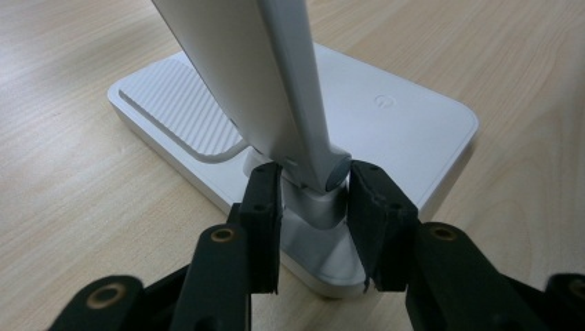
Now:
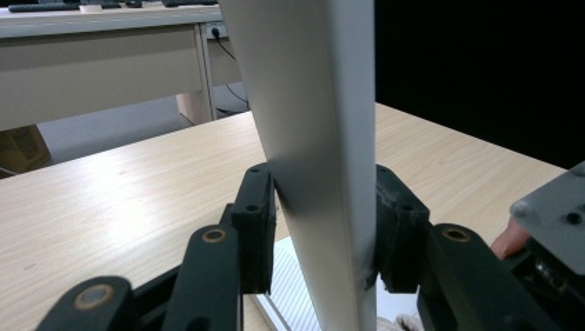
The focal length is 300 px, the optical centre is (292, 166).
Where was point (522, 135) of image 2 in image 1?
out of view
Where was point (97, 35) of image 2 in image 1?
out of view
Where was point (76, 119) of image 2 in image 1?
out of view
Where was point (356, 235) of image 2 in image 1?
moved
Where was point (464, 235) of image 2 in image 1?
on the gripper
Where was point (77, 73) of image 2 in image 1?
out of view
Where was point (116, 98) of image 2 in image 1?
out of view
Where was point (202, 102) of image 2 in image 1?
out of view
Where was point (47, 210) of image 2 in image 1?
out of view
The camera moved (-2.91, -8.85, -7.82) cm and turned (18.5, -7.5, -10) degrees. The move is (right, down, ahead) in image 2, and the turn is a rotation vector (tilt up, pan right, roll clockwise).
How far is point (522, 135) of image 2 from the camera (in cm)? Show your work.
Same point in image 1: out of view, so can't triangulate
Depth ~ 102.0 cm
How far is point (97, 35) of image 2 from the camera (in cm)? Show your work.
Same point in image 1: out of view, so can't triangulate
Depth ~ 131.5 cm
